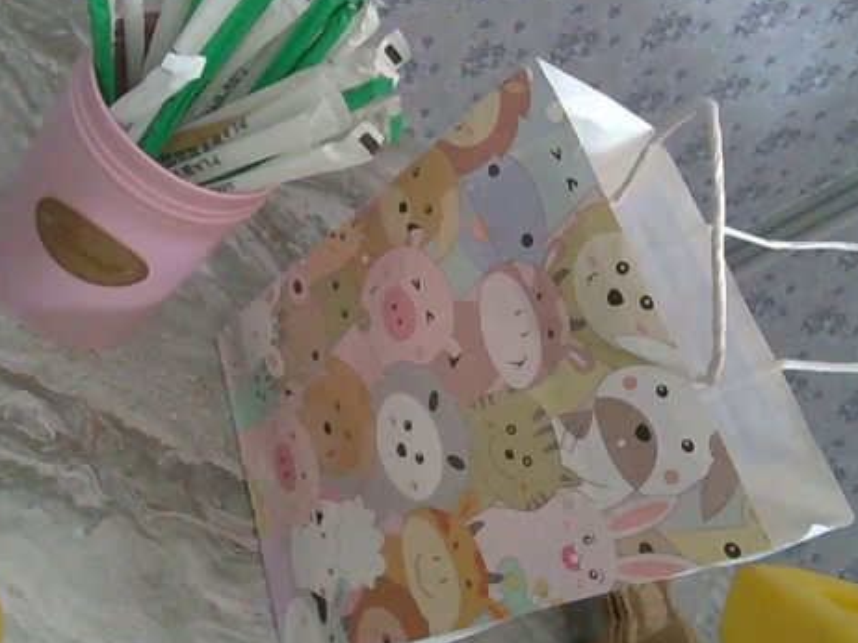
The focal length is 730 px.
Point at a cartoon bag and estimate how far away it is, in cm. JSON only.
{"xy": [507, 406], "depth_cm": 31.1}
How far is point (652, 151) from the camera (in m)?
0.366
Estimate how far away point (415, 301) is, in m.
0.349
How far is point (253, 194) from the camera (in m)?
0.325
